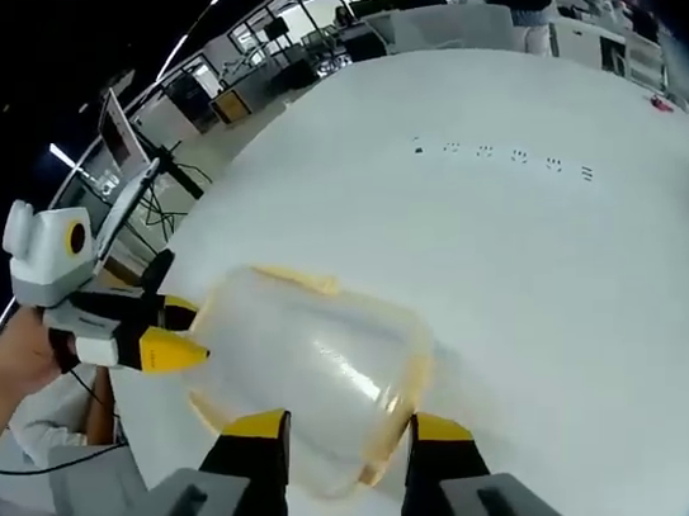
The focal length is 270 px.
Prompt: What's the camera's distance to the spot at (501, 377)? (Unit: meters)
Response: 0.144 metres.

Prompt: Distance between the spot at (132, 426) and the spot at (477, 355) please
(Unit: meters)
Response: 0.498 metres.

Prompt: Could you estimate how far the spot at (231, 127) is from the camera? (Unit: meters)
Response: 4.064 metres.

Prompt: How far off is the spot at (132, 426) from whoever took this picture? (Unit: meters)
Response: 0.266 metres.

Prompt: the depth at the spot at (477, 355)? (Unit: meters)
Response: 0.161 metres.

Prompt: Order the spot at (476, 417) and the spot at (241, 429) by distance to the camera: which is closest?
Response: The spot at (241, 429).

